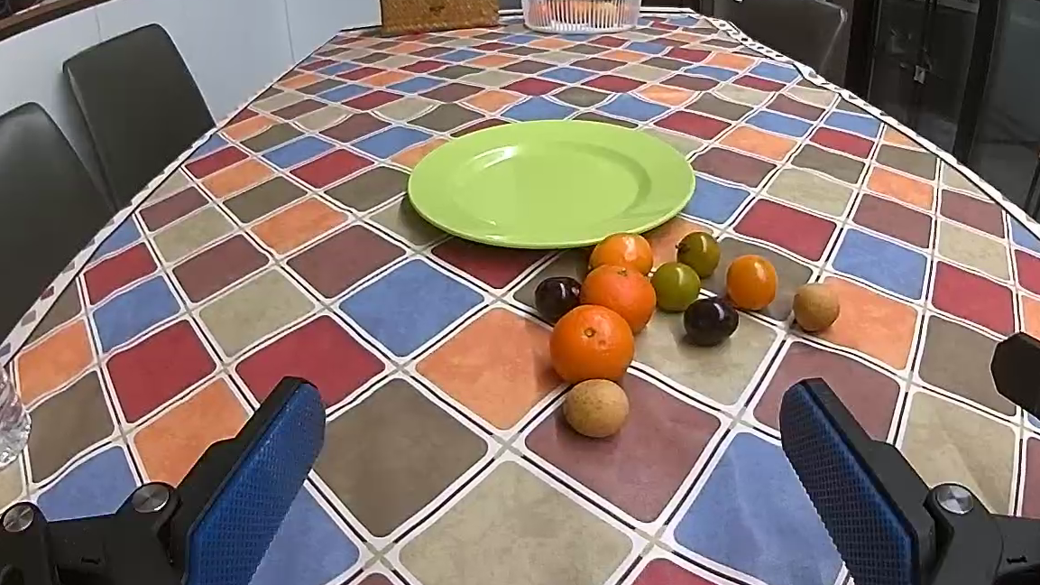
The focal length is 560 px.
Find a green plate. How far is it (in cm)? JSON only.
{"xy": [550, 182], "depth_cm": 44.9}
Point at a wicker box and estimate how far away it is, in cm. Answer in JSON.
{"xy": [439, 6], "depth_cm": 109.6}
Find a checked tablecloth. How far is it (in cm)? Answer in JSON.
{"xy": [469, 515], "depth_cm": 20.3}
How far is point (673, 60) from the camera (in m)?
0.833
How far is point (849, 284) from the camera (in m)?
0.327
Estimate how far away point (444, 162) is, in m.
0.460
